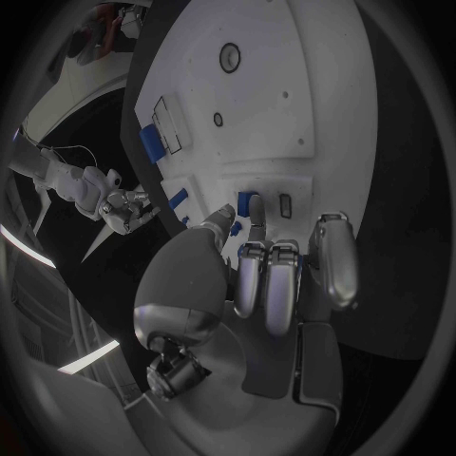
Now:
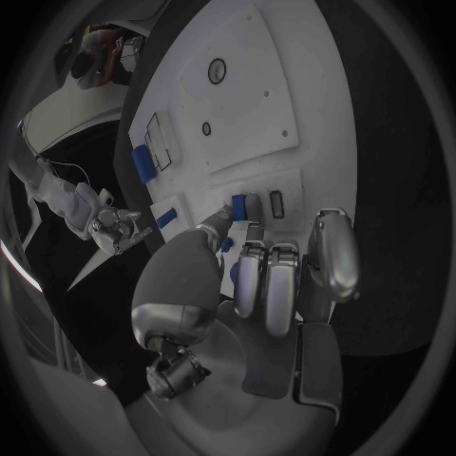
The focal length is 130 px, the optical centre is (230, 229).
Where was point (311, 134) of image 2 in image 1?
[328, 145]
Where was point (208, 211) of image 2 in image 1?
[219, 196]
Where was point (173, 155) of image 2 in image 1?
[183, 141]
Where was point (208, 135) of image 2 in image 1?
[220, 126]
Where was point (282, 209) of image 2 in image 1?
[290, 211]
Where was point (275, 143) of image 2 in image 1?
[289, 149]
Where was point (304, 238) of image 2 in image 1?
[306, 239]
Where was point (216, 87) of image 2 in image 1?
[228, 77]
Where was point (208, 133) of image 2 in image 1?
[220, 124]
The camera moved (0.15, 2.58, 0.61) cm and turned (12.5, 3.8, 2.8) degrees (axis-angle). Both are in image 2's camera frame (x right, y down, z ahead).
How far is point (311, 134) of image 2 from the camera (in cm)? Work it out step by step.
Match in image 1: (328, 145)
Lens distortion: too large to triangulate
Depth by eye ≈ 8.5 cm
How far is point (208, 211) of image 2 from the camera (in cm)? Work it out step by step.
Match in image 1: (219, 196)
Lens distortion: too large to triangulate
Depth by eye ≈ 19.6 cm
